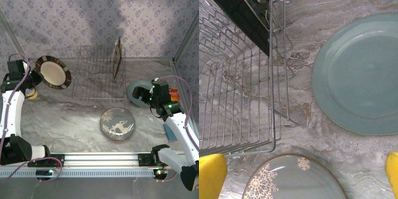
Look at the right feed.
my fingertips and the pale grey-blue plate located at (376,74), less than 11 centimetres apart? -> No
wrist camera vertical offset from the gripper's centerline to the greyish deer plate located at (291,182) -> Down 18.7 centimetres
Check whether the dish rack located at (229,83) lies right of the TCP. -> No
how far is the dish rack located at (229,83) in front of gripper along the direction its pointing -> Approx. 36.0 centimetres
What distance along the pointing axis separates the jaws from the greyish deer plate located at (291,182)? -> Approx. 13.0 centimetres
